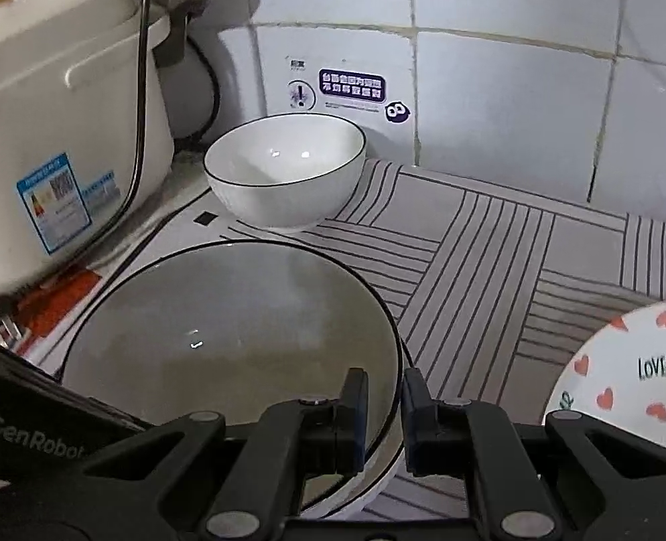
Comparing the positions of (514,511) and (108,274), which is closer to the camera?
(514,511)

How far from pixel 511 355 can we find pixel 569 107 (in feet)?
0.634

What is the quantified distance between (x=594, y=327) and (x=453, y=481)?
0.429 ft

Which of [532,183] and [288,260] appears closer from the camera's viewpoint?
[288,260]

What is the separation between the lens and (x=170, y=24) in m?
0.378

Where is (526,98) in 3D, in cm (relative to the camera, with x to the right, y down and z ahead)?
(14.2, -12.9, 33.8)

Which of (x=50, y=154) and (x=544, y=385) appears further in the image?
(x=50, y=154)

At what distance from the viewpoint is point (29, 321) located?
0.337 metres

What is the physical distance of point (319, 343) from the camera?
0.602 feet

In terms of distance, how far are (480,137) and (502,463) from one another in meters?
0.347

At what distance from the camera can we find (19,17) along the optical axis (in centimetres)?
26.5

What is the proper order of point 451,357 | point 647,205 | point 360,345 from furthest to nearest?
point 647,205, point 451,357, point 360,345

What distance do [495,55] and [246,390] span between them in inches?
11.35

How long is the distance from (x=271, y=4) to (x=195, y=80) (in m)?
0.118

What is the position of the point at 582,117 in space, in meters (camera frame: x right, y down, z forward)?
(0.182, -0.114, 0.325)

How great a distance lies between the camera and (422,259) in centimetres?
33.1

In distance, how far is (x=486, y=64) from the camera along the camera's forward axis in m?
0.336

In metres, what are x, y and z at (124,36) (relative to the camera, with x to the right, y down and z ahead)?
(-0.164, -0.178, 0.332)

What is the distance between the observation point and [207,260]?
191mm

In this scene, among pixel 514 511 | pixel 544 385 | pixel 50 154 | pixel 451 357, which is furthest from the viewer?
pixel 50 154

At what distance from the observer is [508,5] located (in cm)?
29.9

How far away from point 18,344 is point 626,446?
379mm

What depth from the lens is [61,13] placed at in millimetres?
276
